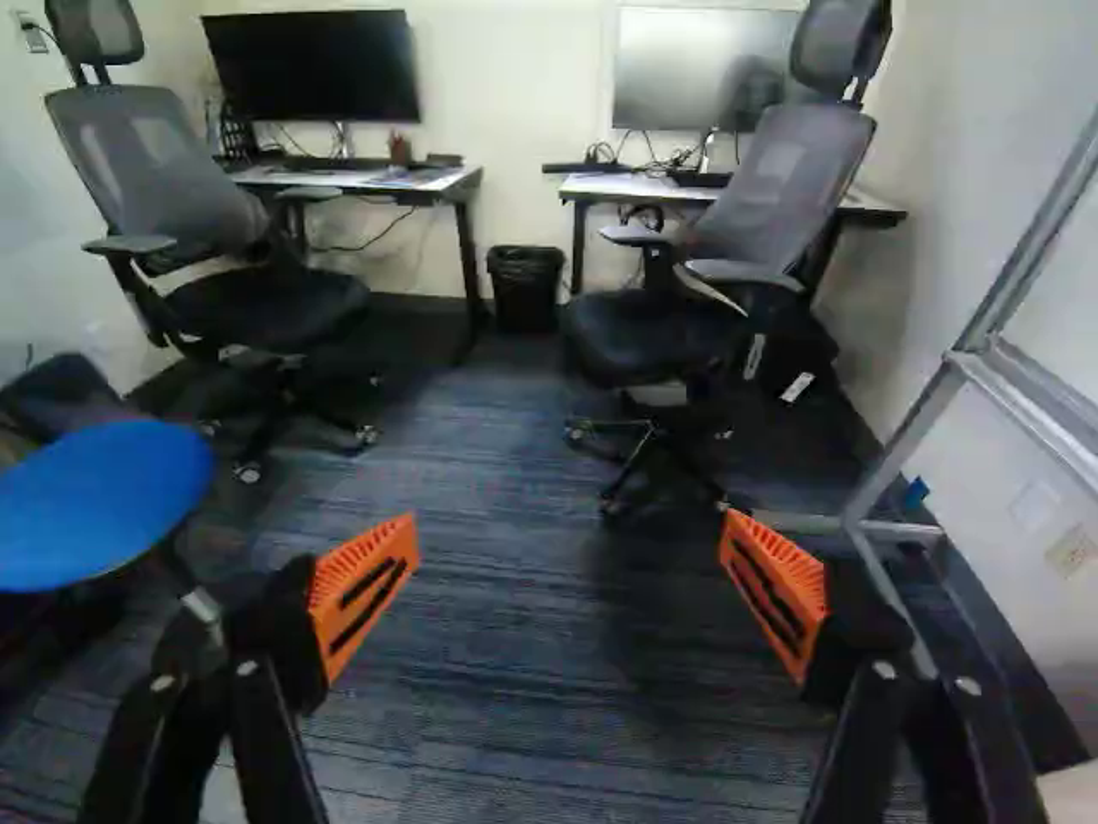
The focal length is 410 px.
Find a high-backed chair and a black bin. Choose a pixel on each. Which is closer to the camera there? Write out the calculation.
High-backed chair: pixel (781, 191), depth ≈ 93.6 cm
Black bin: pixel (524, 289), depth ≈ 207.6 cm
Comparison: 93.6 < 207.6
Closer to the camera: high-backed chair
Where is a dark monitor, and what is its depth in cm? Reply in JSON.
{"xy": [311, 72], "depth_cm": 159.8}
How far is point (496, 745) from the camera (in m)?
0.829
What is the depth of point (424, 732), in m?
0.843
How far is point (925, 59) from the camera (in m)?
1.352
